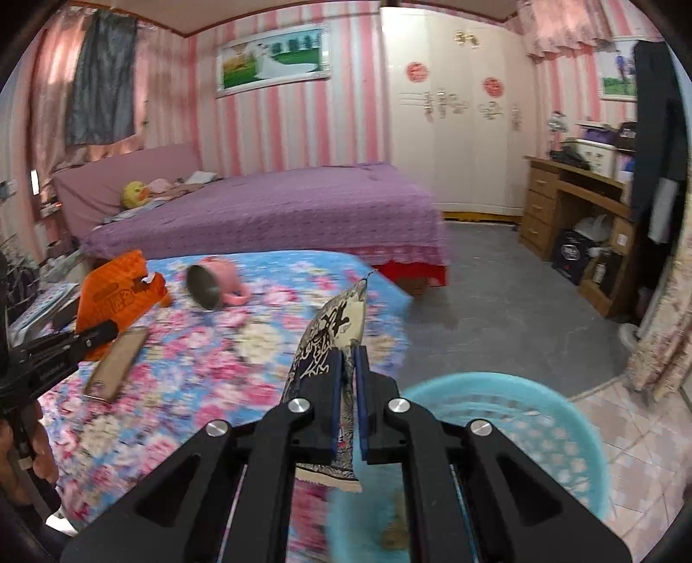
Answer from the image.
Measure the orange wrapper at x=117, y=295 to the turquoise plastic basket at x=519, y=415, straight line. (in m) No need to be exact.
0.4 m

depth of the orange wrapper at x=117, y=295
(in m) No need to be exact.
0.2 m

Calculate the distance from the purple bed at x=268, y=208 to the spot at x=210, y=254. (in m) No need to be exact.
0.3 m

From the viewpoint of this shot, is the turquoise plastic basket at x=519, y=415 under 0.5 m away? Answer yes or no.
Yes

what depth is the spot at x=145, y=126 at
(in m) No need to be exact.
1.6 m

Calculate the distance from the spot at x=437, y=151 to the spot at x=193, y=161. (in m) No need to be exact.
2.7 m

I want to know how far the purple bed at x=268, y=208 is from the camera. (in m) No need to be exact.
1.0 m

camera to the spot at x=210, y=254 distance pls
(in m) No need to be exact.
1.1 m

